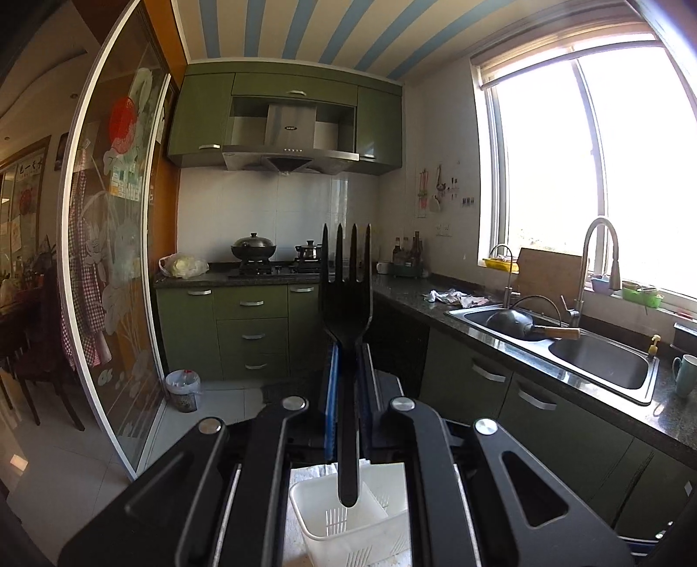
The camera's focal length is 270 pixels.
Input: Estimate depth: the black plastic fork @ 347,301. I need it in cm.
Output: 12.7cm
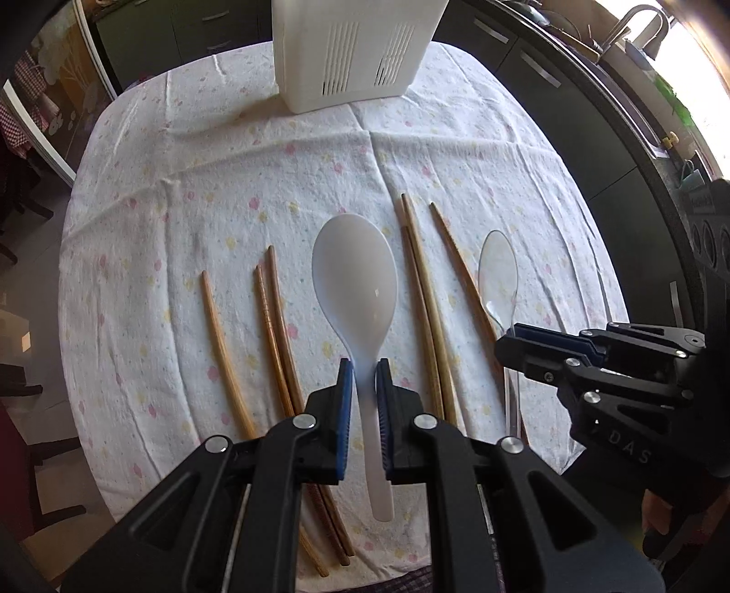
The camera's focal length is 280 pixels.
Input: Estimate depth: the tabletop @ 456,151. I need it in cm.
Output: 23.3cm
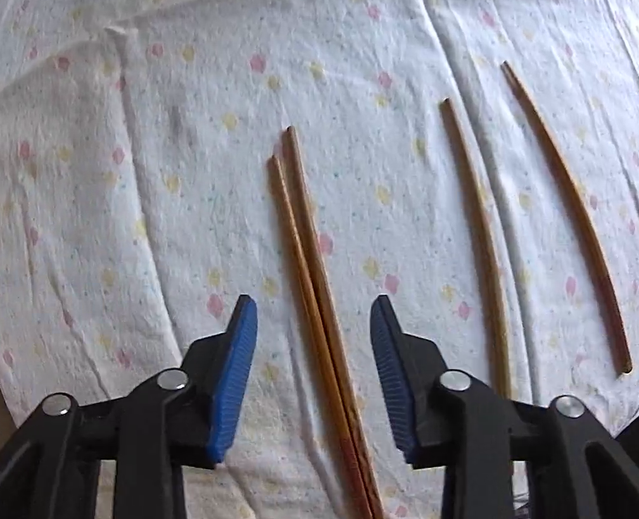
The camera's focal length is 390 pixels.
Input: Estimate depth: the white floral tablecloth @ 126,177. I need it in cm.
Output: 17.9cm
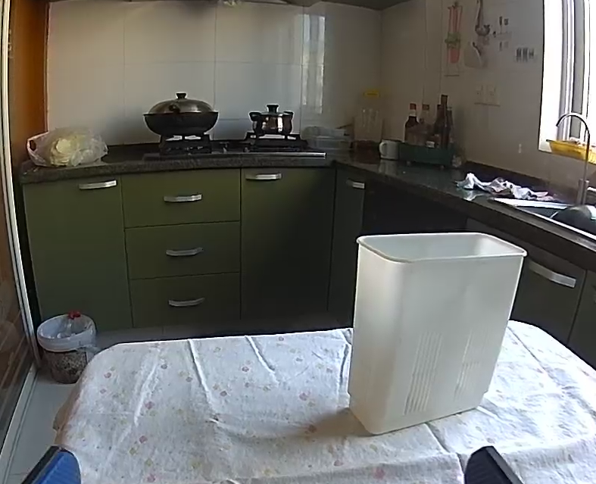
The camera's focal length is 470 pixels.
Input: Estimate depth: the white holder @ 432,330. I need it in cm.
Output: 35.4cm
